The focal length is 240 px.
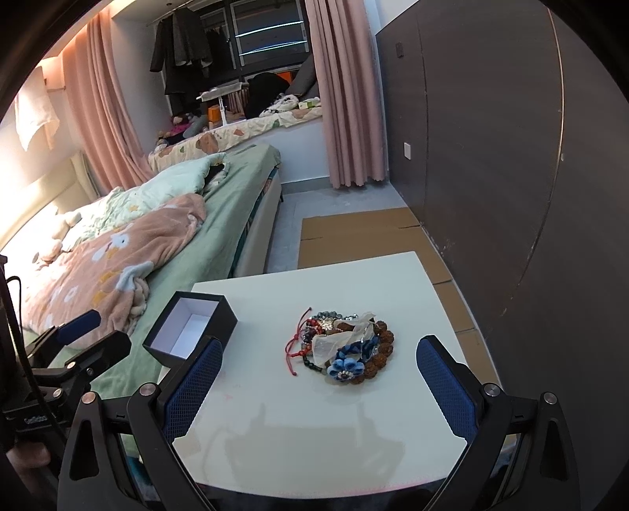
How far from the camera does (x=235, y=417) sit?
0.25 m

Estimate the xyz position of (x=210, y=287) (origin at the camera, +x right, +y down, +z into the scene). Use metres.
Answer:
(-0.214, 0.032, 0.447)

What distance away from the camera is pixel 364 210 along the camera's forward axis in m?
1.47

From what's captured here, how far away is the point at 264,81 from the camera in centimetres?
156.1

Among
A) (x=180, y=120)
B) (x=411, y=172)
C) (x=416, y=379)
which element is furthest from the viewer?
(x=180, y=120)

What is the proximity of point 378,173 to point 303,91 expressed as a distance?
88.3cm

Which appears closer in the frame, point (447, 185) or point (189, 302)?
point (189, 302)

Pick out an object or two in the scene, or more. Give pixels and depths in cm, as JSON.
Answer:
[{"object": "white table", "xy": [314, 432], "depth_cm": 22.9}, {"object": "bed", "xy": [221, 236], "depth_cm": 64.9}]

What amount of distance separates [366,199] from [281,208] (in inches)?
23.61

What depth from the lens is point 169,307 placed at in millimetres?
340

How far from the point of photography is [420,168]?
3.605 ft

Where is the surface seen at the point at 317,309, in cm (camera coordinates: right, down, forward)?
(0.0, 5.9, 36.8)

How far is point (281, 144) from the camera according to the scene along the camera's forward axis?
159.7 centimetres

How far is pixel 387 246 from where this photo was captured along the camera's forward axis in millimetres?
1168

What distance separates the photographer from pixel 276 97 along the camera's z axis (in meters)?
1.67

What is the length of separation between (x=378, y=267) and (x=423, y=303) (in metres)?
0.11

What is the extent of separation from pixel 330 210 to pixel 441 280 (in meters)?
0.87

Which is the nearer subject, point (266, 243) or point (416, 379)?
point (416, 379)
